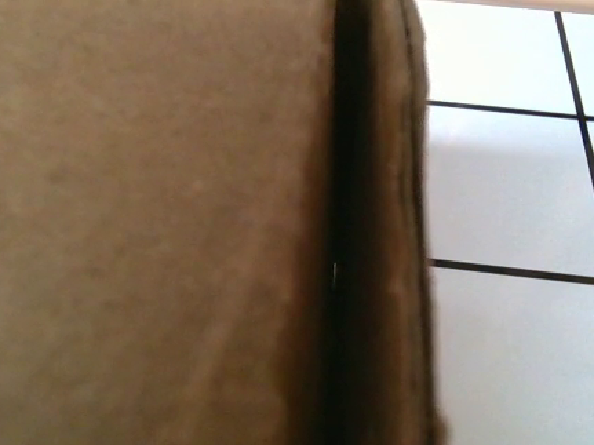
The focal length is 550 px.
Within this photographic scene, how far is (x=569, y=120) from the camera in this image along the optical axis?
0.894ft

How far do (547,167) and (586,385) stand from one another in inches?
4.24

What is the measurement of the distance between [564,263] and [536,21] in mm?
178

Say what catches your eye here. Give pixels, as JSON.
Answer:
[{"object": "paper box", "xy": [379, 265]}]

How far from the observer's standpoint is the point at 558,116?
0.274 meters

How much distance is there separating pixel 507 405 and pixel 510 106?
0.528ft

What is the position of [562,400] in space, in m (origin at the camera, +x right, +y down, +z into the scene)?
(0.093, 0.062, 0.182)

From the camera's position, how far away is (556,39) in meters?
0.315

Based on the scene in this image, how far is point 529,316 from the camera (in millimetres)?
203

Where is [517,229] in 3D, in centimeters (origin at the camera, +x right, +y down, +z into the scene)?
(9.4, 0.3, 23.0)

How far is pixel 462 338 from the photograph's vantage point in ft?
0.649

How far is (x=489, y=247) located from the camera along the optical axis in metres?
0.224

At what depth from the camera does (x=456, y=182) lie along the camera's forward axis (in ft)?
0.809

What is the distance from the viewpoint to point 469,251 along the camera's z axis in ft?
0.730
